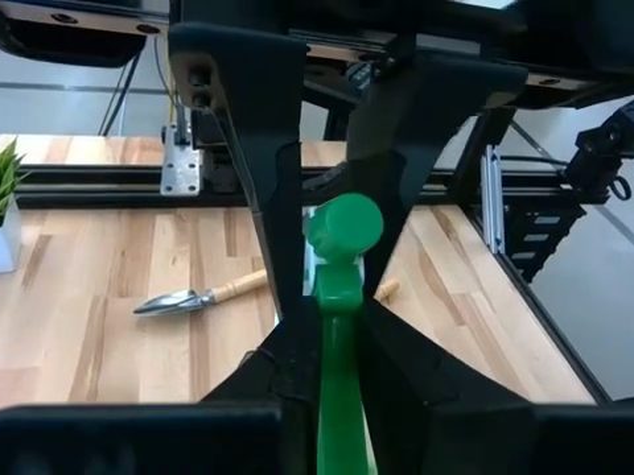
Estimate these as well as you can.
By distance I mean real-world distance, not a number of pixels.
* **pixel (255,50) to pixel (258,314) straight line:** 39 centimetres.
* **depth order pixel (57,89) vs pixel (604,127) - farther:** Pixel (57,89).
* **line length pixel (485,169) to pixel (604,127):** 21 centimetres.
